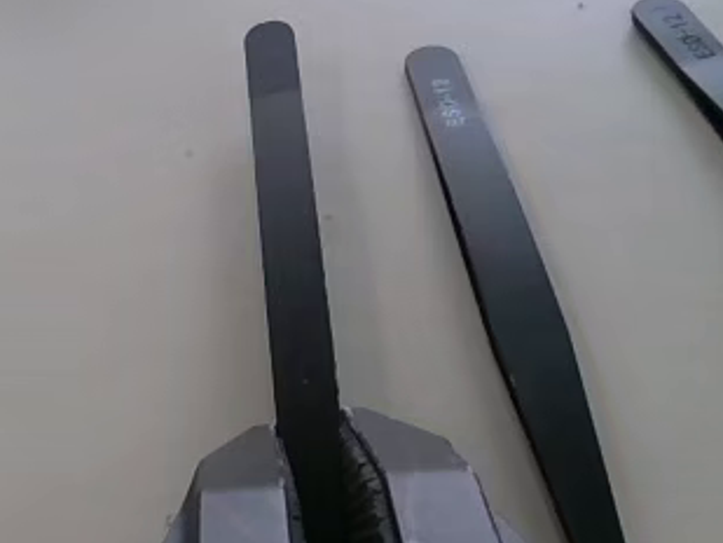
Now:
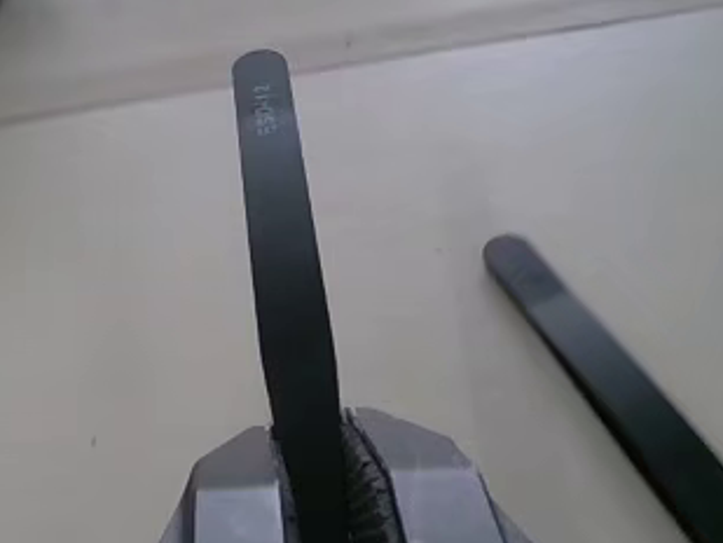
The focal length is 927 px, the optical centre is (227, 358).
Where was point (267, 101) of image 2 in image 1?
moved
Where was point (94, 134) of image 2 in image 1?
out of view
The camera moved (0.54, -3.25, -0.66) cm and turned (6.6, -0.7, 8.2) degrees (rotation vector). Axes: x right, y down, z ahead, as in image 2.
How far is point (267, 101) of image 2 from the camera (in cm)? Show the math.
In image 1: it moved, so can't triangulate
Depth ≈ 12.7 cm
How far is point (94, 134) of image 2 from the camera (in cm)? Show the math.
In image 1: out of view, so can't triangulate
Depth ≈ 21.3 cm
